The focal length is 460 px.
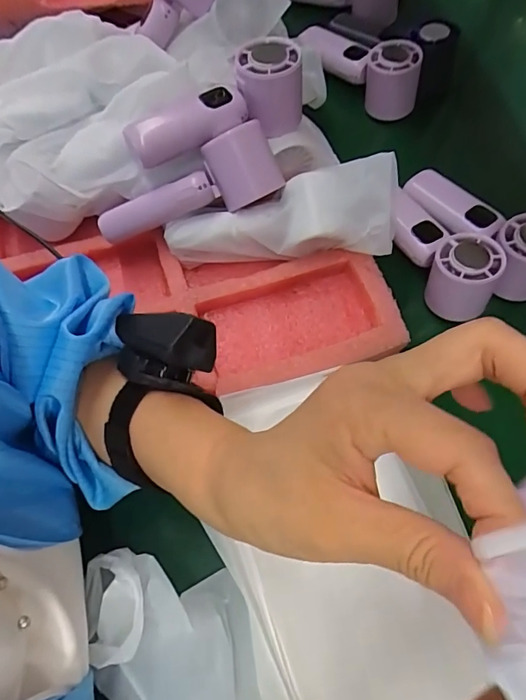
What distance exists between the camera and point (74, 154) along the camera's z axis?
0.376 m

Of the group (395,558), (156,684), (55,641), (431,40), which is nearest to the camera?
(395,558)

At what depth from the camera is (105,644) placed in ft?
0.967

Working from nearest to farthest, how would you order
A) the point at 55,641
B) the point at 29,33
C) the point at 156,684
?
the point at 55,641 < the point at 156,684 < the point at 29,33

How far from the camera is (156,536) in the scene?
1.220 ft

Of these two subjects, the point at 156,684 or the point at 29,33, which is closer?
the point at 156,684

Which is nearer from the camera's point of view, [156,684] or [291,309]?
[156,684]

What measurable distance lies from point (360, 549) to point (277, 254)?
0.280 meters

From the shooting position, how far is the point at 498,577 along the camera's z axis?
12.4 cm

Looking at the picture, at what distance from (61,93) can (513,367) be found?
399mm

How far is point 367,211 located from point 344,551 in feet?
0.862

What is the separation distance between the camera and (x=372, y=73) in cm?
44.8

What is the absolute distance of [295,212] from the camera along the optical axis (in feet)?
1.197

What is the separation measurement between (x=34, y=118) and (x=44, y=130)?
0.044 ft

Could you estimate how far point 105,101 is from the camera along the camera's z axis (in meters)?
0.379

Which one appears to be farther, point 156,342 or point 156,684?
point 156,684

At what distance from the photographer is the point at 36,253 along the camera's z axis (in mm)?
403

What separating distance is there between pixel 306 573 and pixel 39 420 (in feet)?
0.634

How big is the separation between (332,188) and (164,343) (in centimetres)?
19.4

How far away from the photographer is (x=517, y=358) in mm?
149

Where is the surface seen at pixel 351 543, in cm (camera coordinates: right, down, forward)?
(2.9, 6.4, 15.0)

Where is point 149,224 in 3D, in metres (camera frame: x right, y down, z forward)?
(-0.095, -0.105, 0.384)

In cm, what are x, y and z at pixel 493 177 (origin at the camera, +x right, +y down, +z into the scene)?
(27.6, -20.7, 55.0)
